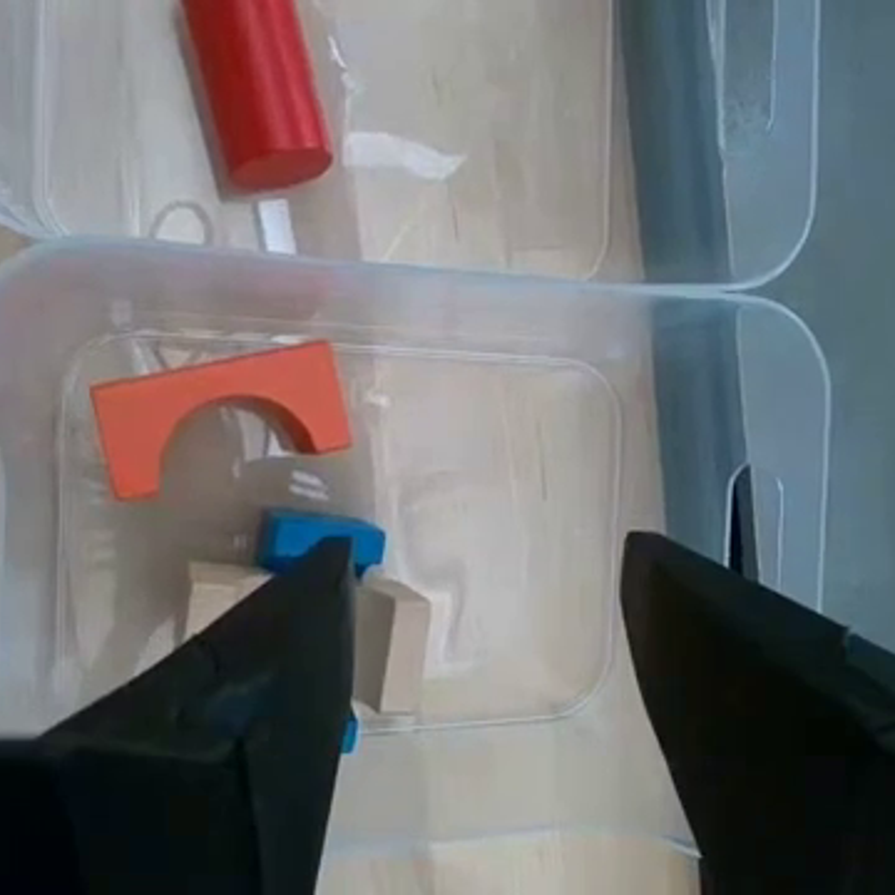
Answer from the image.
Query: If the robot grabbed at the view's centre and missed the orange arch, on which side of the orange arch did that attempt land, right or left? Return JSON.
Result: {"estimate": "right"}
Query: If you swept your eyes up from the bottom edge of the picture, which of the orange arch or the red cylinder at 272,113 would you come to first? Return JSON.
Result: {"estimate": "the orange arch"}
